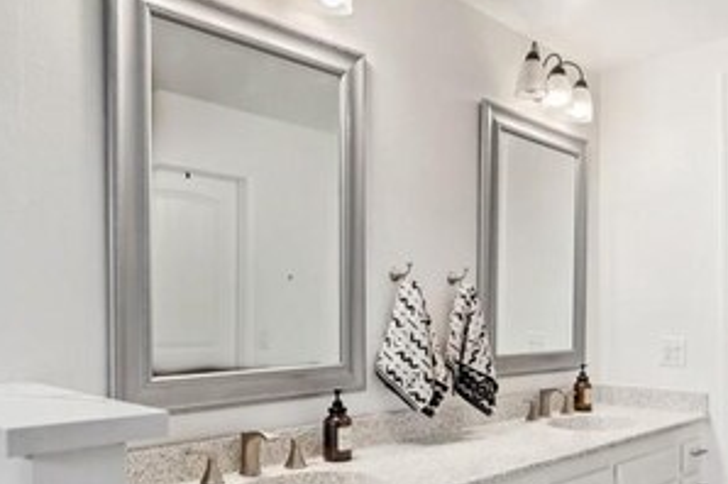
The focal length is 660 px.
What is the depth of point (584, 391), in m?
2.910
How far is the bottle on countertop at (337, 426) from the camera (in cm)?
192.7
